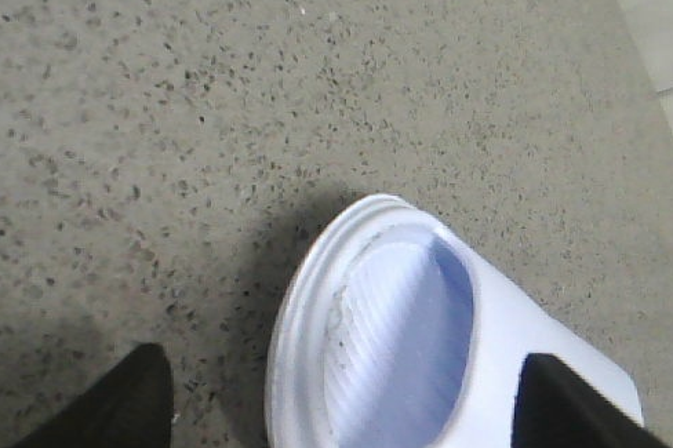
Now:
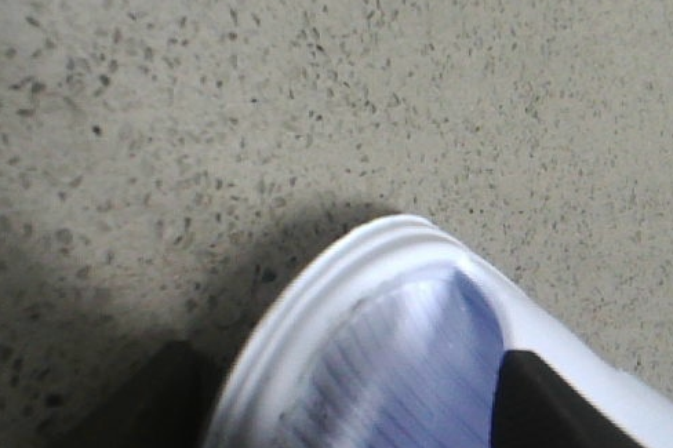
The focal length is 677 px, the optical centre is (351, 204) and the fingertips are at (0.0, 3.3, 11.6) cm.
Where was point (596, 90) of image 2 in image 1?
[529, 136]
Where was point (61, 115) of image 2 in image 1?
[182, 106]
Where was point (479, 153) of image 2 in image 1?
[444, 171]
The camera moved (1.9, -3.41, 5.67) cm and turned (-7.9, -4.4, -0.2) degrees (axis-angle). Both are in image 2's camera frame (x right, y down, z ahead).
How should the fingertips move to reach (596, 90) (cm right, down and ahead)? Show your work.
Same point in image 1: (529, 136)
Lens distortion: small
Corrected for the turn = (529, 136) rotated by (7.9, 4.4, 0.2) degrees = (591, 38)
Shift in y = 38 - 90 = -52 px
Pixels from centre = 38 - 204 = -166 px
Depth = (focal length · move down - pixels from centre · move ahead) / shift = (677 · (-3.41) - (-166) · 5.67) / (-52) = (-2308.57 - (-941.22)) / (-52) = -1367.35 / (-52) = 26.3 cm
Right of the camera = (x - centre x) · depth / focal length = (596 - 351) · 26.3 / 677 = 9.5 cm
Down from the camera = (y - centre y) · depth / focal length = (90 - 204) · 26.3 / 677 = -4.4 cm
Offset = (right, down, depth) - fingertips = (9.5, -4.4, 26.3) - (0.0, 3.3, 11.6) = (9.5, -7.7, 14.7) cm
Would closing now pinch that exact spot? no
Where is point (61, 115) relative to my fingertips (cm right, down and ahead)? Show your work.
Same point in image 1: (182, 106)
Lens distortion: small
Corrected for the turn = (182, 106) rotated by (7.9, 4.4, 0.2) degrees = (233, 10)
Shift in x = 233 - 61 = 172 px
Pixels from centre = 233 - 351 = -118 px
Depth = (focal length · move right - pixels from centre · move ahead) / shift = (677 · 1.9 - (-118) · 5.67) / 172 = (1286.3 - (-669.06)) / 172 = 1955.36 / 172 = 11.4 cm
Right of the camera = (x - centre x) · depth / focal length = (61 - 351) · 11.4 / 677 = -4.9 cm
Down from the camera = (y - centre y) · depth / focal length = (115 - 204) · 11.4 / 677 = -1.5 cm
Offset = (right, down, depth) - fingertips = (-4.9, -1.5, 11.4) - (0.0, 3.3, 11.6) = (-4.9, -4.8, -0.2) cm
Would closing now pinch that exact spot? no
